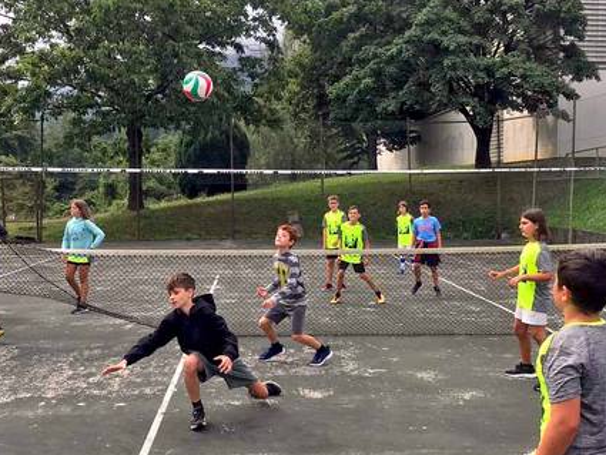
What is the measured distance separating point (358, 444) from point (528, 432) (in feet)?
4.62

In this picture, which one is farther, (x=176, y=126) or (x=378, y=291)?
(x=176, y=126)

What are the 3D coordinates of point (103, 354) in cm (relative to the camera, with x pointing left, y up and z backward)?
(241, -154, -898)

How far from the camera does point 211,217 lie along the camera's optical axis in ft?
93.4

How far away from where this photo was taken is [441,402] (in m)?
6.76

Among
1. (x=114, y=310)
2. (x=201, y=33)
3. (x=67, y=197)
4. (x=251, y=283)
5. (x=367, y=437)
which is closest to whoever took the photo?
(x=367, y=437)

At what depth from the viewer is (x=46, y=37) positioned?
91.4 feet

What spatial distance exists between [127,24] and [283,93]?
7.87 m

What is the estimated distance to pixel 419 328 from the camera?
10.4 m

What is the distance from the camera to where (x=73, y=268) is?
471 inches

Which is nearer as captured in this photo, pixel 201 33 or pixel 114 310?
pixel 114 310

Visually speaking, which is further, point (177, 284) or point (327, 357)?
point (327, 357)

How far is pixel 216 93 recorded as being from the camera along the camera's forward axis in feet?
90.8

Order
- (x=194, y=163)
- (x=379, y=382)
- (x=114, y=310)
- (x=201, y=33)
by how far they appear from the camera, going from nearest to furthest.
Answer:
(x=379, y=382) < (x=114, y=310) < (x=201, y=33) < (x=194, y=163)

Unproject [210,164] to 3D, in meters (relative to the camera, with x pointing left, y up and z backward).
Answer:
(4.52, 3.06, -36.48)

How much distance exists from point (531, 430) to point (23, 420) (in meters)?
4.32

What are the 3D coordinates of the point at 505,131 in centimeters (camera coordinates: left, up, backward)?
(-974, 458, -3524)

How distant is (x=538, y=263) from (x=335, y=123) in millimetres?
22529

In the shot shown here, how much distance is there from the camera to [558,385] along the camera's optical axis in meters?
2.60

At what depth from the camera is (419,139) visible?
3038cm

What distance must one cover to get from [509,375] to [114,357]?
455cm

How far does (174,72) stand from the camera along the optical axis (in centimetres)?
2692

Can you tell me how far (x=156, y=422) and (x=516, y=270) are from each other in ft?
12.9
